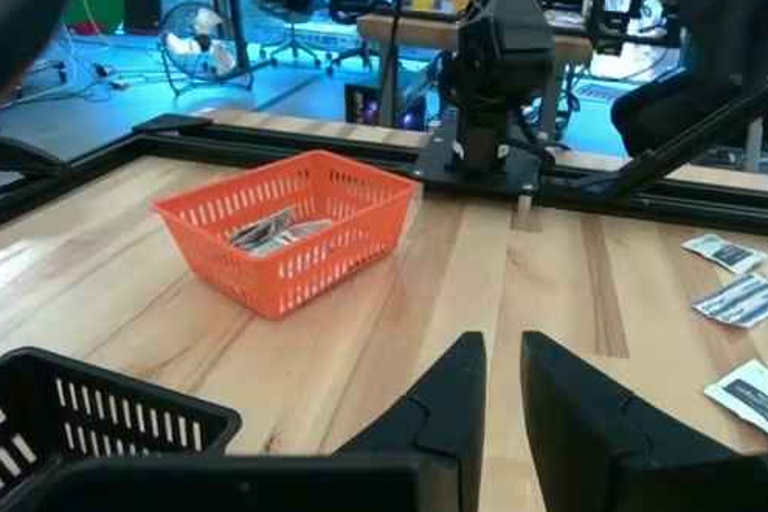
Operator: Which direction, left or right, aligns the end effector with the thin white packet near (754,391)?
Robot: Right.
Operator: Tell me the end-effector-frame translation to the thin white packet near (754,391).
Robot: 17.3cm to the right, 12.2cm down and 17.1cm forward.
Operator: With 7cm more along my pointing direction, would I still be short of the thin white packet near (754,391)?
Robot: Yes.
